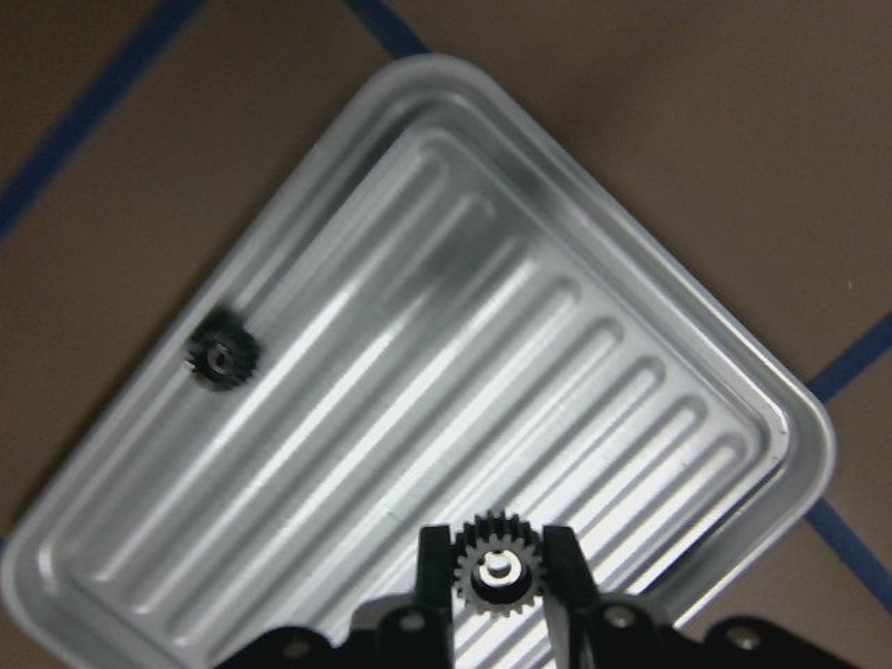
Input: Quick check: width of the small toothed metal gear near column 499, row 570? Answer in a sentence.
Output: The estimated width of the small toothed metal gear near column 499, row 570 is 1.9 cm.
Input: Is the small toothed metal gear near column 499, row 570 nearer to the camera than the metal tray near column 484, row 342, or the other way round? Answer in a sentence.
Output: Comparing the metal tray near column 484, row 342 with the small toothed metal gear near column 499, row 570, the nearer to the camera is the small toothed metal gear.
